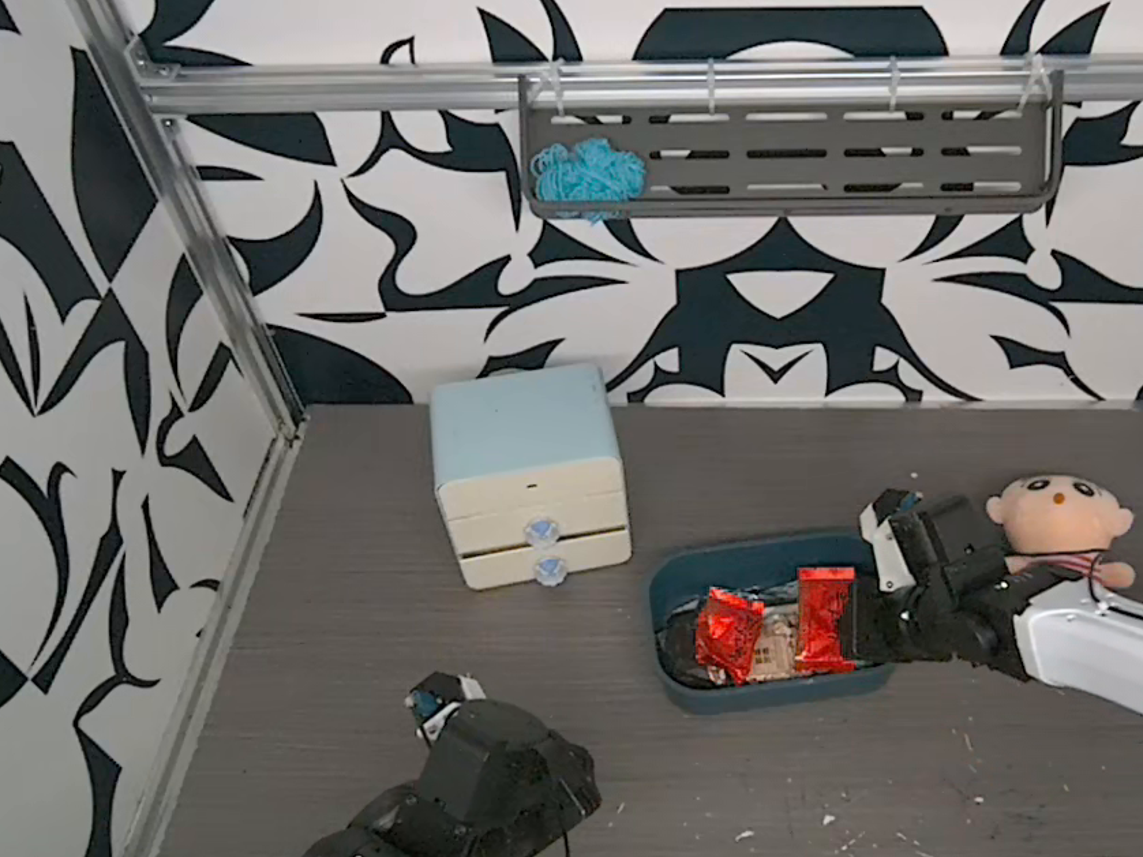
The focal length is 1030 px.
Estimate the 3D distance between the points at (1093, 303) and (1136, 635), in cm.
64.0
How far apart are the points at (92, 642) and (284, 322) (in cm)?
41.9
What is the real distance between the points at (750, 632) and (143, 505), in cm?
59.3
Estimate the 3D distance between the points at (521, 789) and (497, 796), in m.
0.017
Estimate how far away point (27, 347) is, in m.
0.823
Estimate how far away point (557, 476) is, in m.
0.973
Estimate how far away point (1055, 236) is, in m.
1.093
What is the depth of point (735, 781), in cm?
93.7
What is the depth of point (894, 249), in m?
1.109
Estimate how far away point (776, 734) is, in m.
0.965
